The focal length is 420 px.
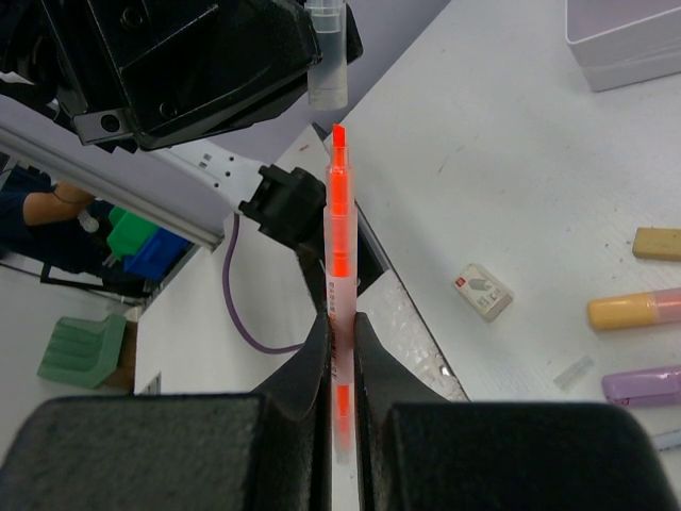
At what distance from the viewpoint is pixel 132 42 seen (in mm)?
135

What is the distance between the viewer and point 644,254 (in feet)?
1.050

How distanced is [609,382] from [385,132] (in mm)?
446

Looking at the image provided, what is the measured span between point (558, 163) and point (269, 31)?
0.386 meters

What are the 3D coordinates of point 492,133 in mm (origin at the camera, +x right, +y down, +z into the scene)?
(166, -148, 482)

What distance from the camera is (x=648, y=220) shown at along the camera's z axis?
33.5 centimetres

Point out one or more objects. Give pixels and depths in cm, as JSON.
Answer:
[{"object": "orange highlighter", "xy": [638, 309], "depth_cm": 30.2}, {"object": "white eraser", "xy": [484, 291], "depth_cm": 39.2}, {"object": "beige eraser", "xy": [658, 243], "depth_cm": 31.3}]

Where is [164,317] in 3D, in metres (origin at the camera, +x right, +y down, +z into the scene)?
(-0.391, 0.118, 0.884)

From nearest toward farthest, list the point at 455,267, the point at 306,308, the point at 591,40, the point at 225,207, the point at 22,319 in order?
the point at 591,40 → the point at 455,267 → the point at 306,308 → the point at 225,207 → the point at 22,319

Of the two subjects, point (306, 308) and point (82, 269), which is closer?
point (306, 308)

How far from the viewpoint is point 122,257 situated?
1.077 meters

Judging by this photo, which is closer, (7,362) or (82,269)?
(82,269)

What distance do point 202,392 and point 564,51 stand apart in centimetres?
68.5

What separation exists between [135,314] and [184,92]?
9.503 ft

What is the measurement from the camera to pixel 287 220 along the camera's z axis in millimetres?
479

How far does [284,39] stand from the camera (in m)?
0.097

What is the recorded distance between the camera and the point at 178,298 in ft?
2.850

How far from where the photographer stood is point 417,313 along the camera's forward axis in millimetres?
456
